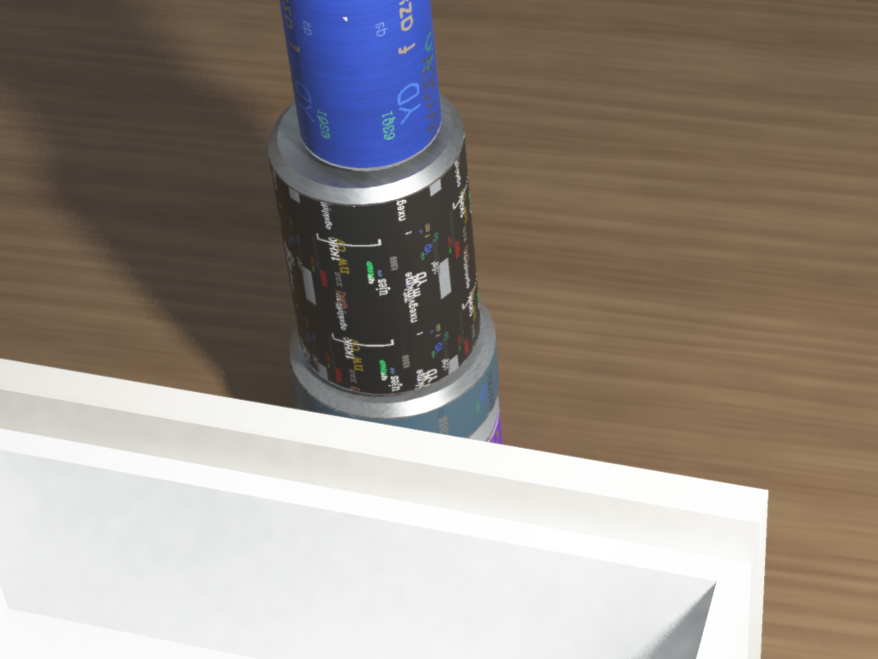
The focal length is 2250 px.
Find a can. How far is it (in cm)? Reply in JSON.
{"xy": [380, 261], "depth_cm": 84.1}
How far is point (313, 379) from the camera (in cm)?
90.8
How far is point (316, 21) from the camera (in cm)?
77.7
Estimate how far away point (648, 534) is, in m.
0.64
